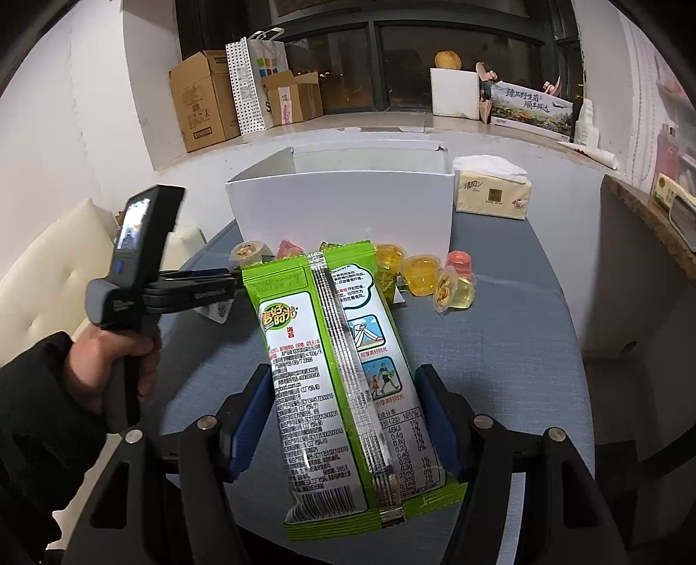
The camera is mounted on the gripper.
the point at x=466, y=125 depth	52 centimeters
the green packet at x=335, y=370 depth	11 centimeters
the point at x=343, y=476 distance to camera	8 centimeters
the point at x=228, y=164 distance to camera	65 centimeters
